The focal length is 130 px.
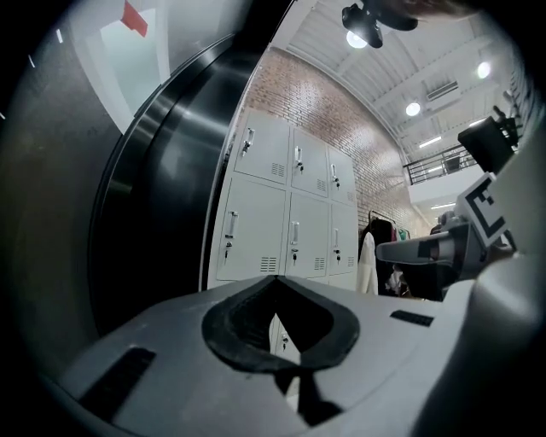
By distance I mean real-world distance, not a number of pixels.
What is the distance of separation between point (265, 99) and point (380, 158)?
315.8 centimetres

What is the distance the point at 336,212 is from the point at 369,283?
89.9 centimetres

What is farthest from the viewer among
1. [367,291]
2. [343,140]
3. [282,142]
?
[343,140]

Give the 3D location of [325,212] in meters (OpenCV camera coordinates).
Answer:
(0.291, -0.026, 0.699)

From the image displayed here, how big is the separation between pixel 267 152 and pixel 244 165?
14.8cm

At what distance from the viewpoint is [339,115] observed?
1926 mm

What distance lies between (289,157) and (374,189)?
228.6 centimetres

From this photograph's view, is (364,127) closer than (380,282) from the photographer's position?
No

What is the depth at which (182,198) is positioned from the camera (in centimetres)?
27.5

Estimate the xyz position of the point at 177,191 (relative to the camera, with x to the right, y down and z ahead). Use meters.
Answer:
(-0.240, -0.062, 0.271)

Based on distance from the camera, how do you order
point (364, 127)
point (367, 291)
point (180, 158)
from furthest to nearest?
1. point (364, 127)
2. point (367, 291)
3. point (180, 158)

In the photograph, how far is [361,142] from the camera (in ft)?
6.95

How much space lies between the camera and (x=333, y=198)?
2.450 ft

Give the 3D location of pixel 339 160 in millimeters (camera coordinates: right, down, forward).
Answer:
(480, -412, 848)

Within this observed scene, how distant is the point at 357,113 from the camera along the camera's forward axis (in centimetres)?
247.0

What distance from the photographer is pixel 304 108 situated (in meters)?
1.47

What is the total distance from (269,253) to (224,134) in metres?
0.47

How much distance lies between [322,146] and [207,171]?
79.7 centimetres

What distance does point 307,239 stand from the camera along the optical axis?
62.0 cm

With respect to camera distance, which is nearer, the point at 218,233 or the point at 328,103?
the point at 218,233

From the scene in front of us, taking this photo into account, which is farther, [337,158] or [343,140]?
[343,140]

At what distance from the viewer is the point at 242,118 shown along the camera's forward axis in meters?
0.57

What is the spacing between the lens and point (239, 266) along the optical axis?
47.1 cm
